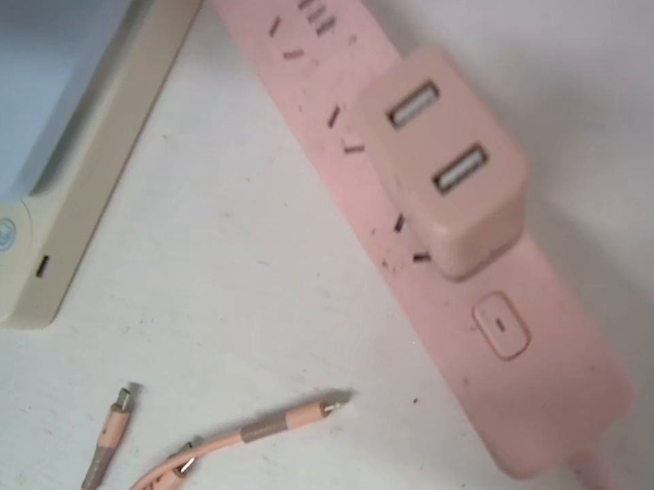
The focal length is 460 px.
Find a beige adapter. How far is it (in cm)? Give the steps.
Location: (449, 159)
Edge pixels: (392, 197), (500, 123)
Apparent size = sqrt((500 - 392)^2 + (197 - 123)^2) = 131 px
Physical size: about 2.7 cm
Depth = focal length * physical size / apparent size = 460 * 2.7 / 131 = 9.5 cm
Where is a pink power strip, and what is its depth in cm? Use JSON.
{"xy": [517, 347], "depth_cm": 13.3}
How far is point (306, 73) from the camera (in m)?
0.161
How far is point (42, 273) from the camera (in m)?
0.186
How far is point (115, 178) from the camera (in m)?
0.201
